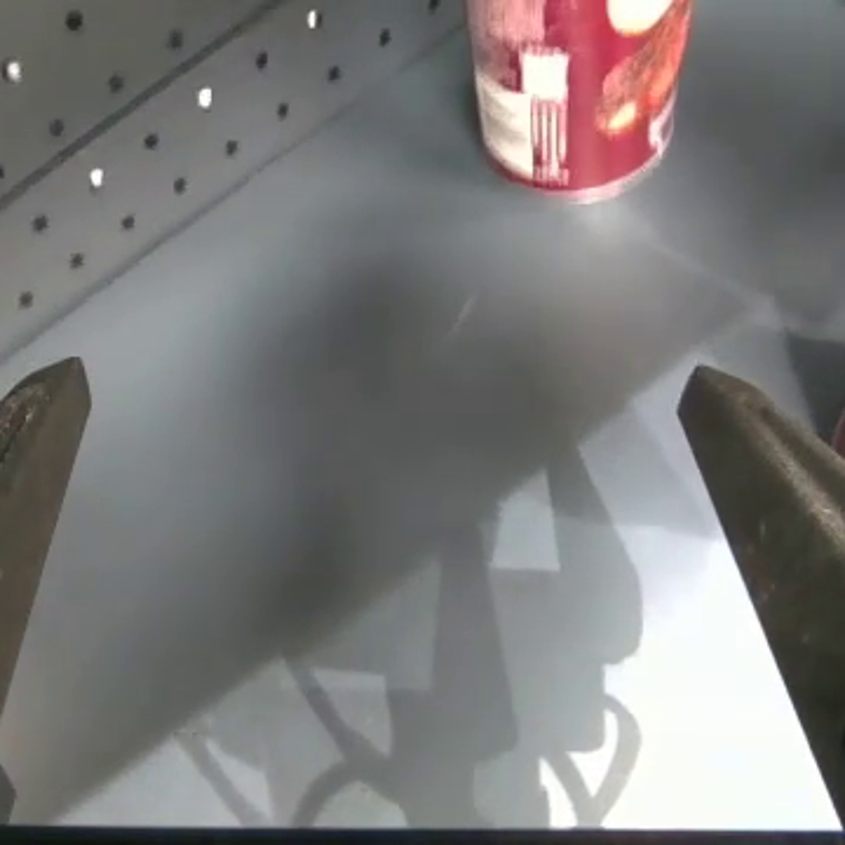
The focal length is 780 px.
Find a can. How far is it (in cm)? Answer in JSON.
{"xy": [576, 57], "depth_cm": 21.9}
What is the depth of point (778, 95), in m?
0.27
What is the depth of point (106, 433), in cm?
27.9
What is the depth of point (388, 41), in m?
0.30
